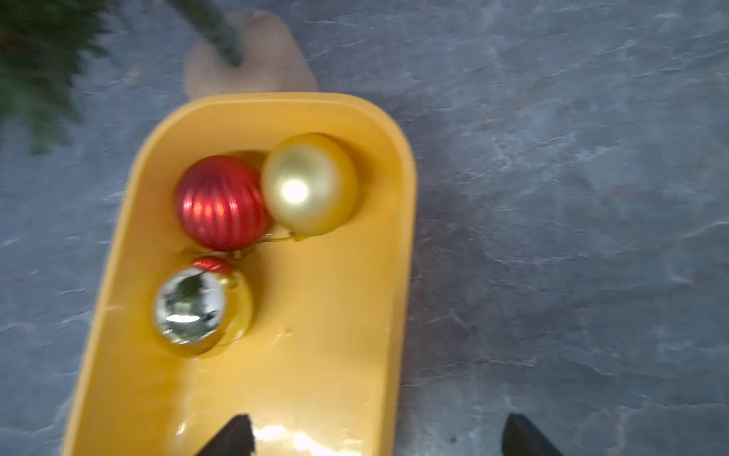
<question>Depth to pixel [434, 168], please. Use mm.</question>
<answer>About 234 mm from the camera.</answer>
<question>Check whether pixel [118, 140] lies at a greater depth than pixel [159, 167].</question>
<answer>yes</answer>
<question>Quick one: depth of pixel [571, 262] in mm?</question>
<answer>200 mm.</answer>
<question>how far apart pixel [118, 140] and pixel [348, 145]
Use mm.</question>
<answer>Straight line: 227 mm.</answer>
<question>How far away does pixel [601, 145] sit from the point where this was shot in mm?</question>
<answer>213 mm from the camera.</answer>
